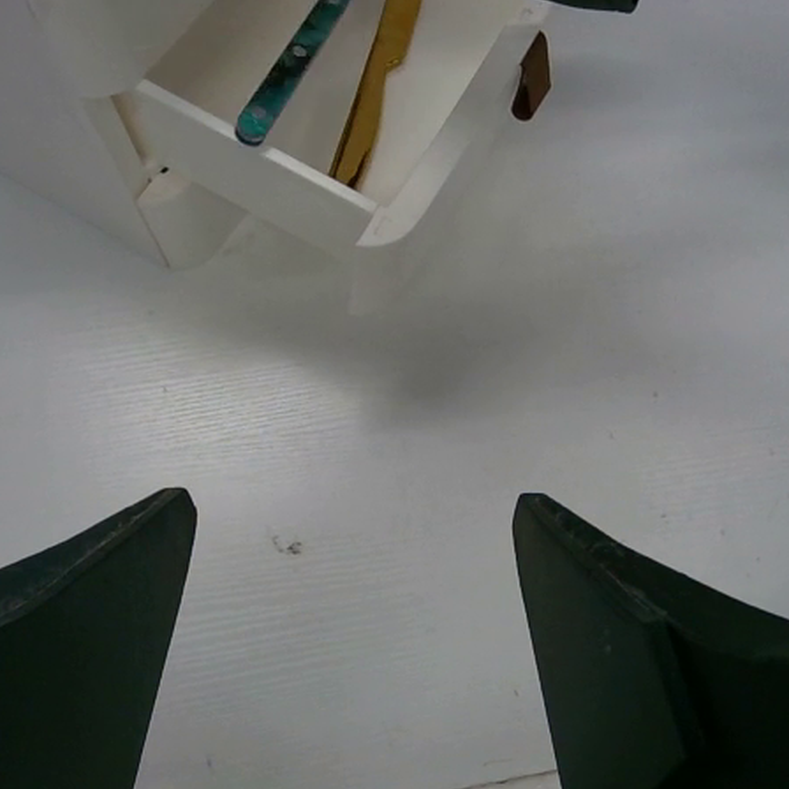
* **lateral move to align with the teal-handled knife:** left 4cm
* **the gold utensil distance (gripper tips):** 27cm
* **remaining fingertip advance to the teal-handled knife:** 19cm
